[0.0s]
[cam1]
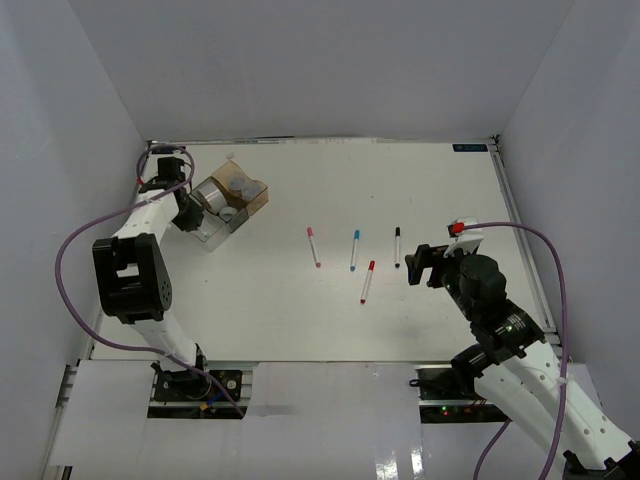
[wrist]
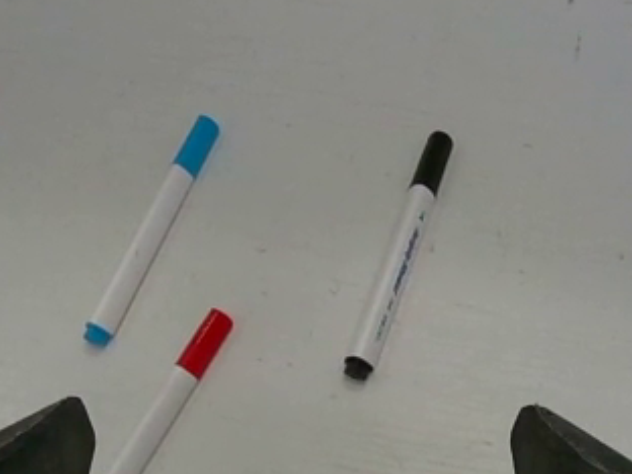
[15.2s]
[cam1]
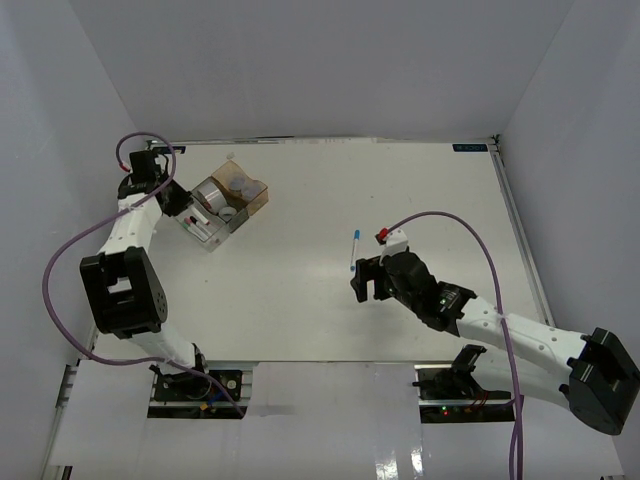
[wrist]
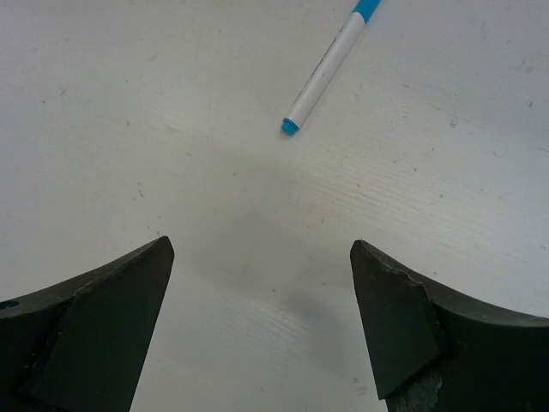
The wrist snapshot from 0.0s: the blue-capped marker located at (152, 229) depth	37 cm
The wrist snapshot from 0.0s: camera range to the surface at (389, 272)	35 cm
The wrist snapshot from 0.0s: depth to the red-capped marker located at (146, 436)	33 cm
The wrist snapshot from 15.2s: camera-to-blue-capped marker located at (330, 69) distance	23 cm
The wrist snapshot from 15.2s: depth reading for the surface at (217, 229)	24 cm
